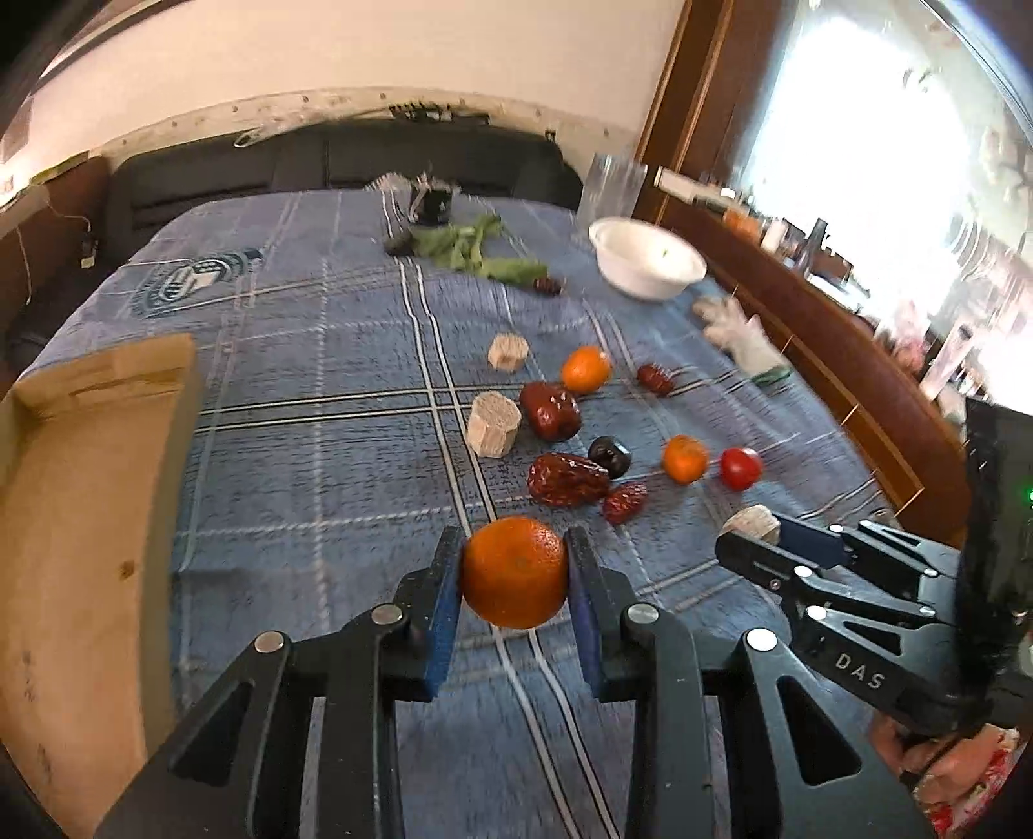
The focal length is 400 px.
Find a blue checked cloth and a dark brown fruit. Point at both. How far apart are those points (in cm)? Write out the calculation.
Blue checked cloth: at (331, 464), depth ~ 19.3 cm
Dark brown fruit: at (557, 479), depth ~ 19.7 cm
Gap across the image ~ 11.8 cm
Depth gap = 19.7 - 19.3 = 0.4 cm
Straight-line distance = sqrt(gap across the image**2 + depth gap**2) = sqrt(11.8**2 + 0.4**2) = 11.8 cm
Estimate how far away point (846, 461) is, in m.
0.300
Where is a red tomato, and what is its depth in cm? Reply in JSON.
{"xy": [740, 464], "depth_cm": 23.7}
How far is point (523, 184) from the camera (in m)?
1.161
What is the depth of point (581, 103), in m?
1.144
